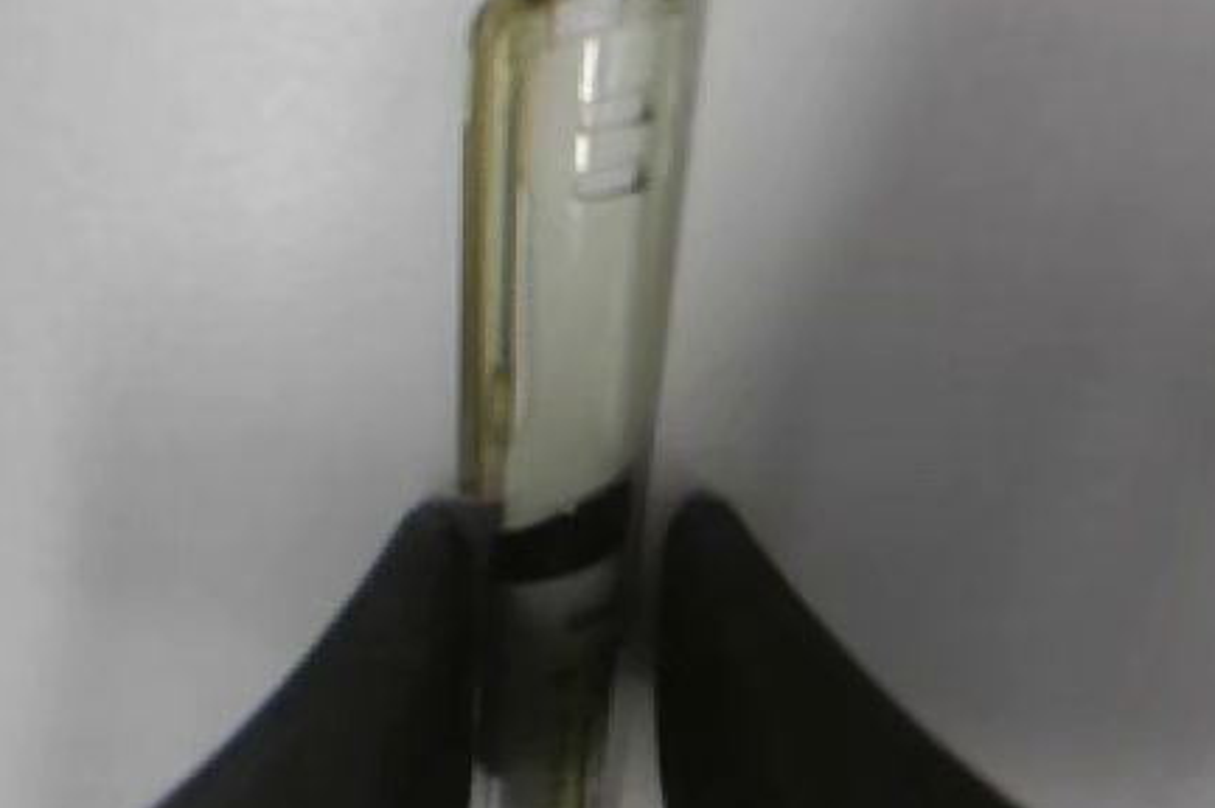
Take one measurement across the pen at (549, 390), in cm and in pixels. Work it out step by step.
Real span ~ 1.5 cm
Edge pixels: (461, 384), (657, 398)
Span in pixels = sqrt((657 - 461)**2 + (398 - 384)**2) = 196 px
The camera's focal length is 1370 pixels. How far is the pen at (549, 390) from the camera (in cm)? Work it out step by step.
Depth = focal length * real span / span in pixels = 1370 * 1.5 / 196 = 10.5 cm
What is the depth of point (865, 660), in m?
0.117
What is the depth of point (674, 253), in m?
0.104
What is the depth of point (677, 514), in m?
0.113
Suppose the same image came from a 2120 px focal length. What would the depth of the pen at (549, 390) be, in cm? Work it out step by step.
Depth = focal length * real span / span in pixels = 2120 * 1.5 / 196 = 16.2 cm
